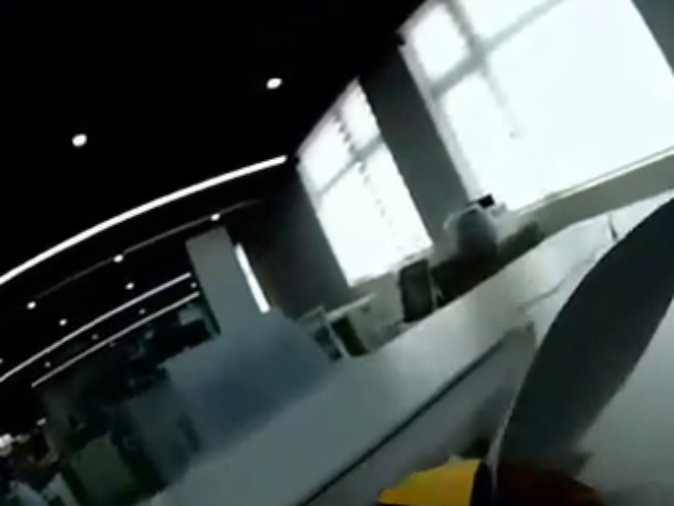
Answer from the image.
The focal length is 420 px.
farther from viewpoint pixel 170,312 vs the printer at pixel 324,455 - pixel 170,312
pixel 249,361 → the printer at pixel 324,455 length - 32 cm
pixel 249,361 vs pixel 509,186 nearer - pixel 249,361
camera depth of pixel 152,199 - 402 cm
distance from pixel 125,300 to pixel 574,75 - 571 cm
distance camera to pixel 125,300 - 529 cm
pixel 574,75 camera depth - 199 cm
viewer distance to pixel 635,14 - 154 cm
